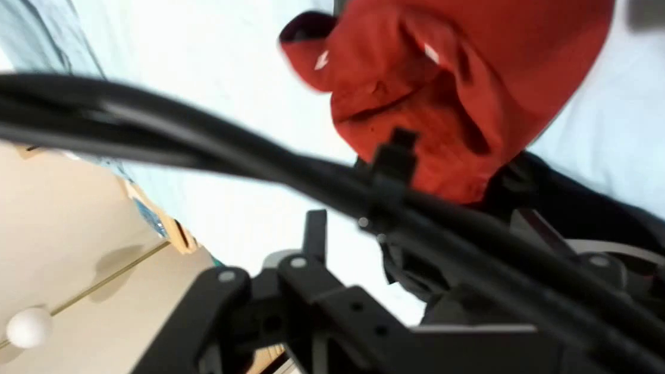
[request] Compute the depth of the red cap seen at column 476, row 65 in camera coordinates. In inches, please.
[reply] 7.6 inches
[request] Determine the distance from the red cap seen at column 476, row 65 to the spot at pixel column 41, row 299. In inches, please.
[reply] 105.2 inches
[request] Is the spot at pixel column 191, row 178 at a shallower depth than the spot at pixel column 41, row 299?
[reply] Yes
[request] is the spot at pixel column 94, row 289 further away than 200 inches from cam
[reply] No
[request] Which lies at a shorter distance from the camera: the spot at pixel column 320, row 271 or the spot at pixel column 234, row 33?
[reply] The spot at pixel column 320, row 271
